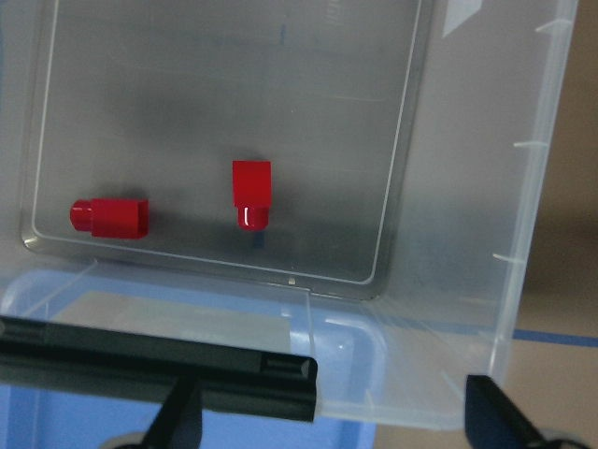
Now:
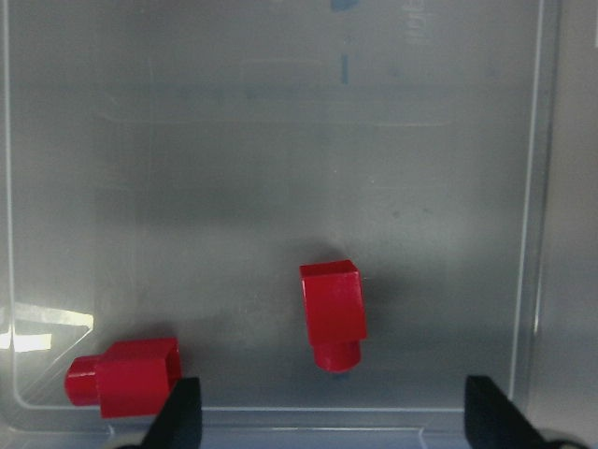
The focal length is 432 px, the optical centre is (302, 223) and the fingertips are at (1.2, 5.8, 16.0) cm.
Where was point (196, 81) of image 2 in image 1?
[183, 29]
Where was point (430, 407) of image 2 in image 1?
[317, 275]
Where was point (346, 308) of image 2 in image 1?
[260, 184]
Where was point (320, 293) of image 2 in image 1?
[244, 172]
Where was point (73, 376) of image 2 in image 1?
[76, 209]
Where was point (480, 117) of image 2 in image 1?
[370, 79]
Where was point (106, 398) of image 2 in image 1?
[96, 225]
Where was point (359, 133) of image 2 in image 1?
[287, 79]
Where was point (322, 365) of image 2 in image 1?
[242, 223]
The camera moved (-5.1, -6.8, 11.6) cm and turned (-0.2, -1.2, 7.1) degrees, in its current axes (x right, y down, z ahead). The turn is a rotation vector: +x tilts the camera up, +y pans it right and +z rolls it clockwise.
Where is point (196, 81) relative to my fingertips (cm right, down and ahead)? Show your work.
Match in image 1: (183, 29)
Lens distortion: small
Corrected for the turn = (183, 29) rotated by (0.2, 1.2, -7.1) degrees = (169, 44)
Disparity in y = 44 − 81 = -37 px
Pixels from centre = 44 − 223 = -179 px
Depth = (focal length × move down − pixels from centre × move ahead) / disparity = (432 × (-6.8) − (-179) × 11.6) / (-37) = (-2937.6 − (-2076.4)) / (-37) = -861.2 / (-37) = 23.3 cm
Right of the camera = (x − centre x) × depth / focal length = (196 − 302) × 23.3 / 432 = -5.7 cm
Down from the camera = (y − centre y) × depth / focal length = (81 − 223) × 23.3 / 432 = -7.7 cm
Offset = (right, down, depth) − fingertips = (-5.7, -7.7, 23.3) − (1.2, 5.8, 16.0) = (-6.9, -13.5, 7.3) cm
If I closed now, would that point be between the fingertips? no
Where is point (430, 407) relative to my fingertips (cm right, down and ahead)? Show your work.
Match in image 1: (317, 275)
Lens distortion: small
Corrected for the turn = (317, 275) rotated by (0.2, 1.2, -7.1) degrees = (332, 271)
Disparity in y = 271 − 407 = -136 px
Pixels from centre = 271 − 223 = 48 px
Depth = (focal length × move down − pixels from centre × move ahead) / disparity = (432 × (-6.8) − 48 × 11.6) / (-136) = (-2937.6 − 556.8) / (-136) = -3494.4 / (-136) = 25.7 cm
Right of the camera = (x − centre x) × depth / focal length = (430 − 302) × 25.7 / 432 = 7.6 cm
Down from the camera = (y − centre y) × depth / focal length = (407 − 223) × 25.7 / 432 = 10.9 cm
Offset = (right, down, depth) − fingertips = (7.6, 10.9, 25.7) − (1.2, 5.8, 16.0) = (6.4, 5.1, 9.7) cm
If I closed now, would that point be between the fingertips? no
